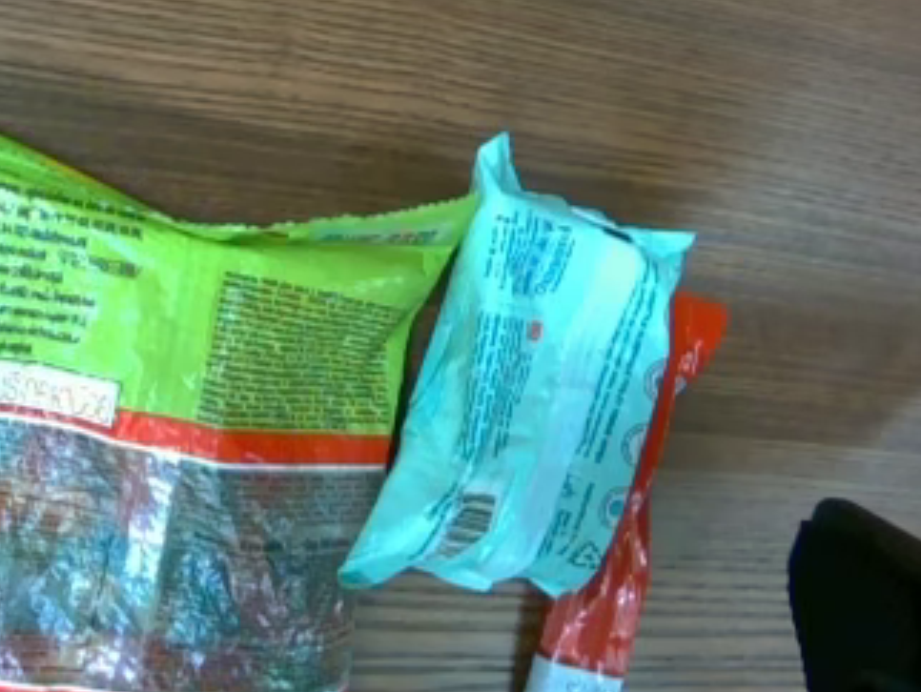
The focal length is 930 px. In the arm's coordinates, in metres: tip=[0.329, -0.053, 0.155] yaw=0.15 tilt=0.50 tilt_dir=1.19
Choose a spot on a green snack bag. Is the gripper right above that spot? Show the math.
Green snack bag: at (150, 378)
Going straight down, the gripper lands at: (181, 342)
Offset right in the image ≈ -0.007 m
Offset up in the image ≈ -0.009 m
Image right, in the arm's axes = (cos(yaw), sin(yaw)) = (cos(0.15), sin(0.15)) = (0.989, 0.149)
Image up, in the arm's axes = (-sin(yaw), cos(yaw)) = (-0.149, 0.989)
Move = offset right × image right + offset up × image up = -0.007 × (0.989, 0.149) + (-0.009) × (-0.149, 0.989) = (-0.006, -0.010) m
Goal = tip + move = (0.329, -0.053) + (-0.006, -0.010) = (0.323, -0.063) m
Length of the move = √((-0.006)² + (-0.010)²) = 0.012 m
Lined up (within 0.02 m)? 0.012 < 0.02, so yes
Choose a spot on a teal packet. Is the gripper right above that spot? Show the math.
Teal packet: at (499, 507)
Going straight down, the gripper lands at: (181, 342)
Offset right in the image ≈ 0.084 m
Offset up in the image ≈ -0.046 m
Image right, in the arm's axes = (cos(yaw), sin(yaw)) = (cos(0.15), sin(0.15)) = (0.989, 0.149)
Image up, in the arm's axes = (-sin(yaw), cos(yaw)) = (-0.149, 0.989)
Move = offset right × image right + offset up × image up = 0.084 × (0.989, 0.149) + (-0.046) × (-0.149, 0.989) = (0.090, -0.033) m
Goal = tip + move = (0.329, -0.053) + (0.090, -0.033) = (0.419, -0.086) m
Length of the move = √(0.090² + (-0.033)²) = 0.096 m
Lined up (within 0.02 m)? 0.096 ≥ 0.02, so no
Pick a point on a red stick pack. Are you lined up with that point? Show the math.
Red stick pack: at (590, 636)
Going straight down, the gripper lands at: (181, 342)
Offset right in the image ≈ 0.126 m
Offset up in the image ≈ -0.097 m
Image right, in the arm's axes = (cos(yaw), sin(yaw)) = (cos(0.15), sin(0.15)) = (0.989, 0.149)
Image up, in the arm's axes = (-sin(yaw), cos(yaw)) = (-0.149, 0.989)
Move = offset right × image right + offset up × image up = 0.126 × (0.989, 0.149) + (-0.097) × (-0.149, 0.989) = (0.139, -0.077) m
Goal = tip + move = (0.329, -0.053) + (0.139, -0.077) = (0.468, -0.130) m
Length of the move = √(0.139² + (-0.077)²) = 0.159 m
Lined up (within 0.02 m)? 0.159 ≥ 0.02, so no
